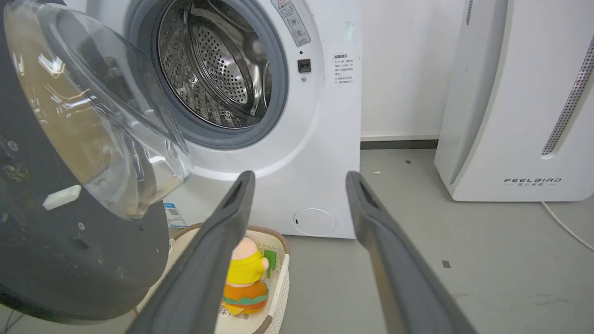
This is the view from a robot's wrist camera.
Am I right that the surface at x=267, y=23 is closer to the camera than the surface at x=379, y=19, or not? (yes/no)
Yes.
Locate the toy and estimate the distance from the camera (inches).
x=246, y=273, 19.5 inches
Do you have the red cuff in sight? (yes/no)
No.
